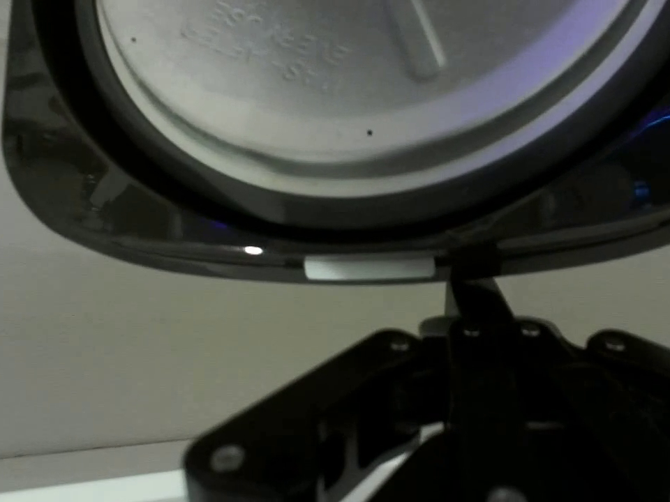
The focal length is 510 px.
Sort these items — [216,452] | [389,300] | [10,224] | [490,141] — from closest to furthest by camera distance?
[216,452] < [490,141] < [10,224] < [389,300]

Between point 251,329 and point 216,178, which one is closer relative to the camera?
point 216,178

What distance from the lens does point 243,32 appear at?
146 millimetres

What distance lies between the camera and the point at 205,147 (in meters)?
0.159

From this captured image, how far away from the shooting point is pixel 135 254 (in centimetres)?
16.1

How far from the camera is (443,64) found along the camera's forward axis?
13.5cm

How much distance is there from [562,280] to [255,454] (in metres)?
0.654

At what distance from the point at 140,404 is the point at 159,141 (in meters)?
0.431

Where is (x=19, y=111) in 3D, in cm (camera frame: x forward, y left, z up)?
(16.5, 9.6, 4.2)

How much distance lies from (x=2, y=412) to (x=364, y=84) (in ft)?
1.594

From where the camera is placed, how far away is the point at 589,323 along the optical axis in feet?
2.036

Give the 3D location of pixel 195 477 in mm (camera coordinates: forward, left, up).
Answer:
(82, 22, -35)

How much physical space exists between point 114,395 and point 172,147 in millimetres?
426

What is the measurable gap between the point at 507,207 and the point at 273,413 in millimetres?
79

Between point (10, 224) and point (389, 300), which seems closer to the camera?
point (10, 224)

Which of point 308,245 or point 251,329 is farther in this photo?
point 251,329

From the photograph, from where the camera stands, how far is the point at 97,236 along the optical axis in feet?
0.528

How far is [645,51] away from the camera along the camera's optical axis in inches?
4.81

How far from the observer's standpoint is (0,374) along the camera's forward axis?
0.478 m

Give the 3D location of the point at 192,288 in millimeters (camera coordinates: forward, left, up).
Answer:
(563, 151, -40)

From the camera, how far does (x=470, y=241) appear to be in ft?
0.451

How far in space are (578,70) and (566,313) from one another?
1.945ft

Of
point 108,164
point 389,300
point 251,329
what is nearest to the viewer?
point 108,164
